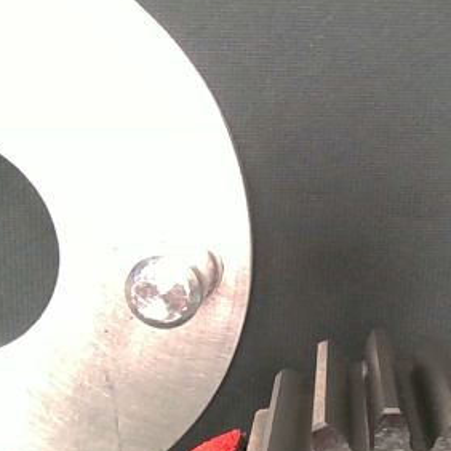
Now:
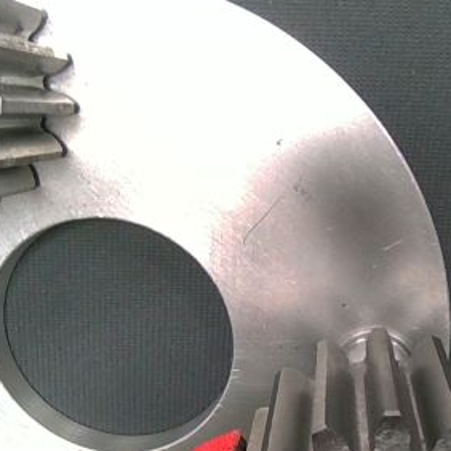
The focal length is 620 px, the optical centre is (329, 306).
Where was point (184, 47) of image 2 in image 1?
out of view
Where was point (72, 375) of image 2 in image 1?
out of view
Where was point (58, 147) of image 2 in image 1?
out of view
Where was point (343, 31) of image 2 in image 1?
out of view
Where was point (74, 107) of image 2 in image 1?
out of view
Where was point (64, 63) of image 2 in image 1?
out of view
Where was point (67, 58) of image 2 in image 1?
out of view
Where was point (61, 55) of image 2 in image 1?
out of view
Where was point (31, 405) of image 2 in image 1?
out of view
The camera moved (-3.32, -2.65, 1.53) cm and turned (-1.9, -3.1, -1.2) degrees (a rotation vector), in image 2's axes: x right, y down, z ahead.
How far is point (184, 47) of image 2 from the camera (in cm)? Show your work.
In image 1: out of view, so can't triangulate
Depth ~ 11.0 cm
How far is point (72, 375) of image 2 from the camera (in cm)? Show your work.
In image 1: out of view, so can't triangulate
Depth ~ 13.5 cm
